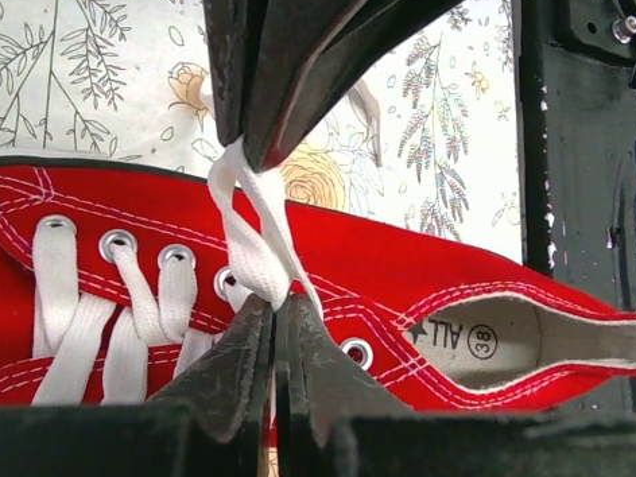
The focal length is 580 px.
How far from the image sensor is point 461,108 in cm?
26.7

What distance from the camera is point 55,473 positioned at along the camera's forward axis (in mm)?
30

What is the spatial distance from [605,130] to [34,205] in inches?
10.67

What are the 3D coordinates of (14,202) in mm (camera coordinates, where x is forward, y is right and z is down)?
(145, -78, -9)

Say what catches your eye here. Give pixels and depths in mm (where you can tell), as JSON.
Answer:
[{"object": "sneaker", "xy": [418, 263], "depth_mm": 181}, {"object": "white lace", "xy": [256, 243]}]

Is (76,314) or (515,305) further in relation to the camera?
(515,305)

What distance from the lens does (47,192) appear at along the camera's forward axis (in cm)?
15.0

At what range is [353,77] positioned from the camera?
0.108 meters

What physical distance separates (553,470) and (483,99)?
0.858ft

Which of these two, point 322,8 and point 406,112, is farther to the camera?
point 406,112

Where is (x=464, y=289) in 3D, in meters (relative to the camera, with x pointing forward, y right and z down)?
(0.178, 0.044, 0.015)

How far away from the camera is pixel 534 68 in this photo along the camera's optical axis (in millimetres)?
291

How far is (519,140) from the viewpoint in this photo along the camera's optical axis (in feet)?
0.913

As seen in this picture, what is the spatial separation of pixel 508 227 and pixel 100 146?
0.176 m

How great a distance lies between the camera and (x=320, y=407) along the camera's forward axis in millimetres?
76

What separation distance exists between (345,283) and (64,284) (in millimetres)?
75

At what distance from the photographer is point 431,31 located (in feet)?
0.880

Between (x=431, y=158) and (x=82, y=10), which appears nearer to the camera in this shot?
(x=82, y=10)
